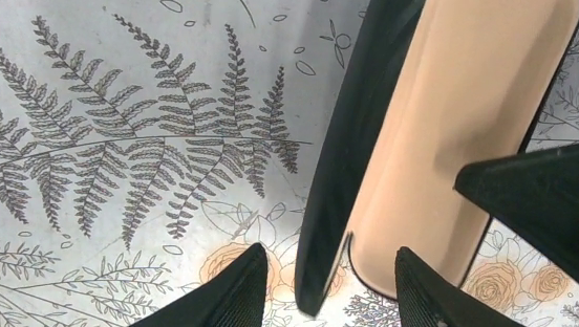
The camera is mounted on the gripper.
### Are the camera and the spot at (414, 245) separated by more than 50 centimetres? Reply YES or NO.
NO

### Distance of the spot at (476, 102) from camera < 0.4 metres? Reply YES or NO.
YES

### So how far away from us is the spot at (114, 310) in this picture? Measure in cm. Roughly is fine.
That's 22 centimetres.

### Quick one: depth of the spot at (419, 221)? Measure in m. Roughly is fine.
Roughly 0.21 metres from the viewpoint.

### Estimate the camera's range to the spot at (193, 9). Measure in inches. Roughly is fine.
The depth is 8 inches.

